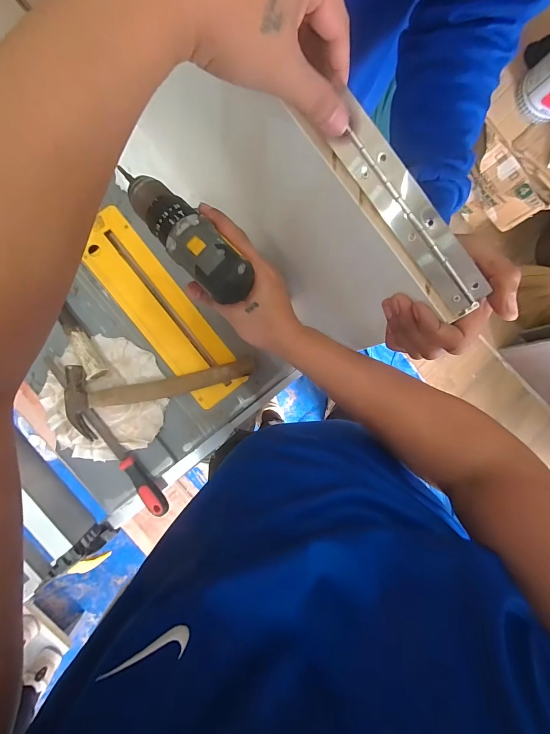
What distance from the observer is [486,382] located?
1515 millimetres

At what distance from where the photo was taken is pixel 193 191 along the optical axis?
1.826 ft

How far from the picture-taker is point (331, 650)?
0.19m

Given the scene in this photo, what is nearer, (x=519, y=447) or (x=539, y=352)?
(x=519, y=447)

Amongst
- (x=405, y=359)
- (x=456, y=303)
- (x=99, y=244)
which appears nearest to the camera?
(x=456, y=303)

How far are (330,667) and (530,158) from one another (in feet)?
4.93

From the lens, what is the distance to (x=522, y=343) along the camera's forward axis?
1.51 m

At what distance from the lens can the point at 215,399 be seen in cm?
57.3

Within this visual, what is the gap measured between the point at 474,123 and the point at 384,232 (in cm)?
16.9

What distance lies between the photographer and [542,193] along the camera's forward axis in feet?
3.83

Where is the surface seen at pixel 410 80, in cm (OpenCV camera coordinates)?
(13.7, -29.1, 35.1)

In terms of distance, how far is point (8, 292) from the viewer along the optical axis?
0.562ft

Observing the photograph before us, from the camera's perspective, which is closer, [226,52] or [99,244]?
[226,52]

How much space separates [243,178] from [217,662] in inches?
16.90

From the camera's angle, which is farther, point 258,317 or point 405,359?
point 405,359

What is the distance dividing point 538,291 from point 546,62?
76.1 centimetres

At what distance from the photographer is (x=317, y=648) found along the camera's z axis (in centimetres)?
19.4

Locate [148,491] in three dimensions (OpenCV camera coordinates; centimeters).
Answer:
(-20.3, 20.0, 55.4)

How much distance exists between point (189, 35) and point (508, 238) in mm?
1630

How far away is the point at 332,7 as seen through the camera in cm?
21.3

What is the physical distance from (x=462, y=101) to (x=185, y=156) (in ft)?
1.32

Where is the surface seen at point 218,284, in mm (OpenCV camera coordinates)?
(-53, -78, 326)

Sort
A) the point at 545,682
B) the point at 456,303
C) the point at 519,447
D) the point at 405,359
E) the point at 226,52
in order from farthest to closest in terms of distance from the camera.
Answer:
the point at 405,359 → the point at 519,447 → the point at 456,303 → the point at 226,52 → the point at 545,682
